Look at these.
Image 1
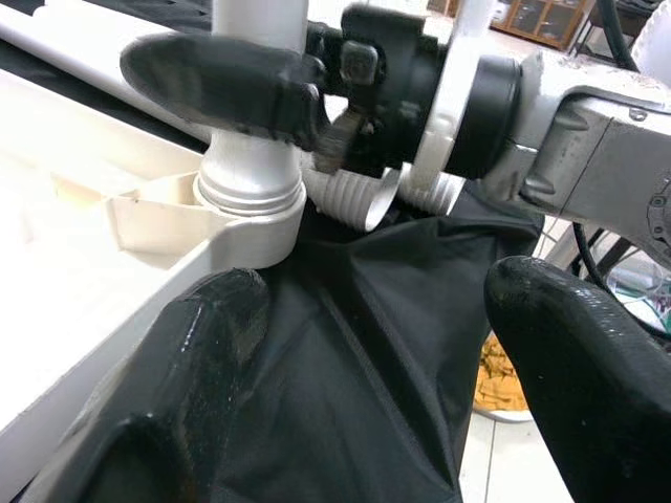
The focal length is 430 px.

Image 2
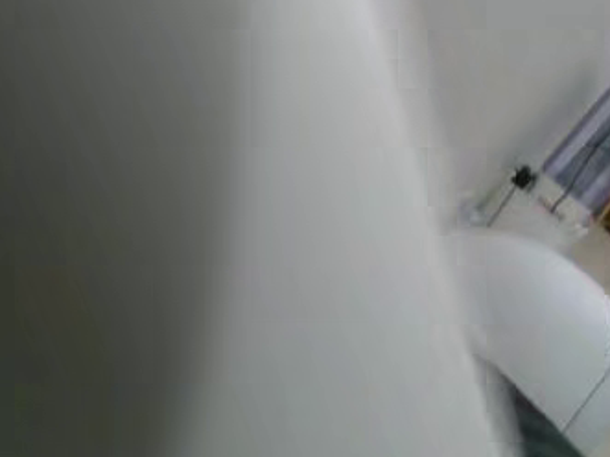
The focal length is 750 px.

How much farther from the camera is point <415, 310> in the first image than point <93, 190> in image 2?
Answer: 118 millimetres
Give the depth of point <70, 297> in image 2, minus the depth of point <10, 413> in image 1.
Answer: -20 millimetres
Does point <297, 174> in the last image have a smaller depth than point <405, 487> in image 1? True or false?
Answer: true
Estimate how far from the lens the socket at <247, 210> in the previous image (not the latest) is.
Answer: 164 millimetres
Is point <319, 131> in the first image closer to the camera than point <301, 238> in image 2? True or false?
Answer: false
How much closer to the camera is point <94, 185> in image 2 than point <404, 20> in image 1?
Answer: 50 millimetres
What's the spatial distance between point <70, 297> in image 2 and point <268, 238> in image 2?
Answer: 23 millimetres
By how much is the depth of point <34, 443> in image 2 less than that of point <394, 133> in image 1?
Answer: 56 millimetres
